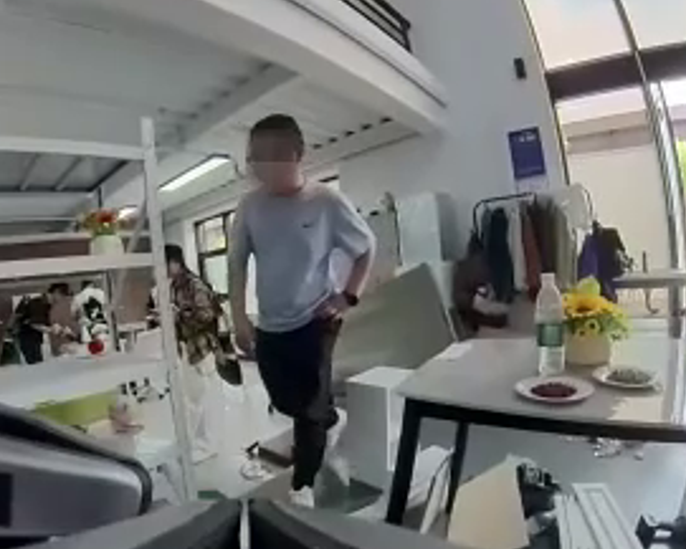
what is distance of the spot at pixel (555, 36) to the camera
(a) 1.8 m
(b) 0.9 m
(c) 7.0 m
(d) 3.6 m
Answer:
d
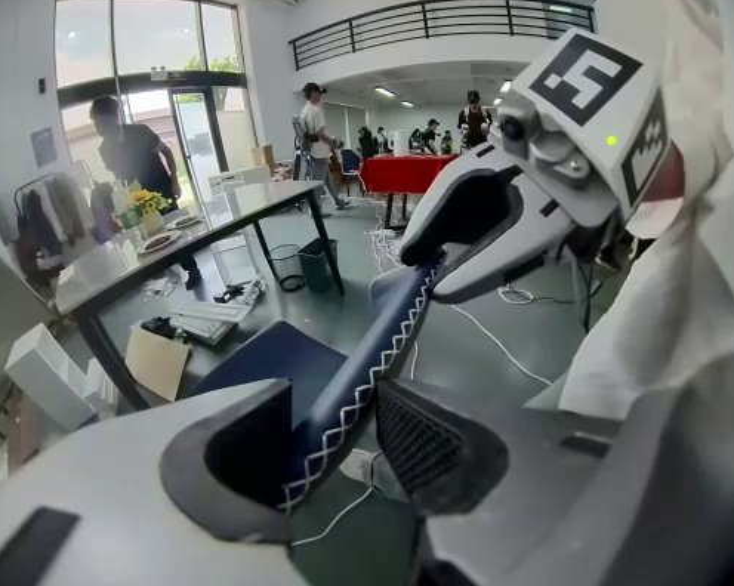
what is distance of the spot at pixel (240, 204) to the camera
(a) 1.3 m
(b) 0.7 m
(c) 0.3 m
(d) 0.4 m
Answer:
b
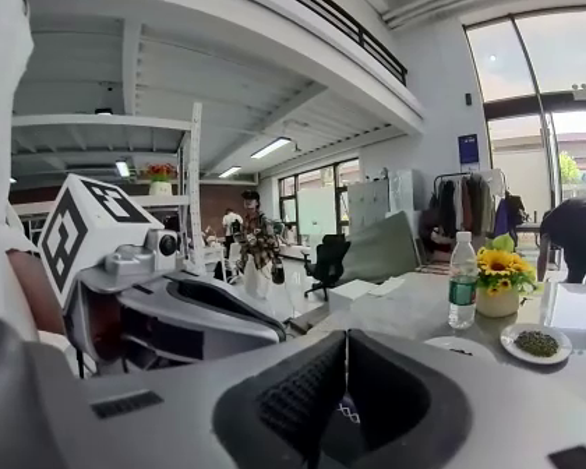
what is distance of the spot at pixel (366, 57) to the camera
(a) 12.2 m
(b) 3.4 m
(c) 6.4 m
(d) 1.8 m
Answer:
d
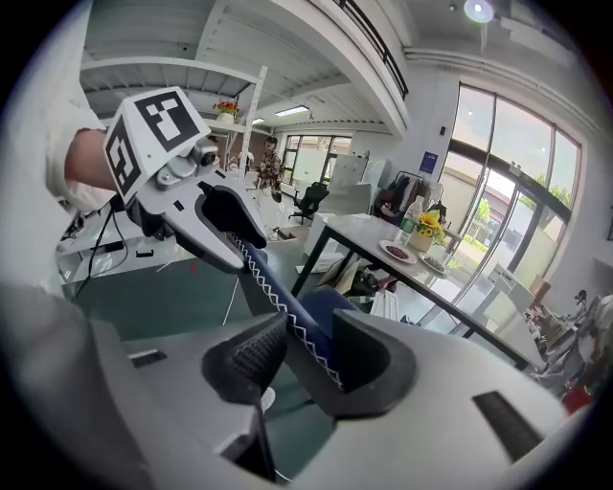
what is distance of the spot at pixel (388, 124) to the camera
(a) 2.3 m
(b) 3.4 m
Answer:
a
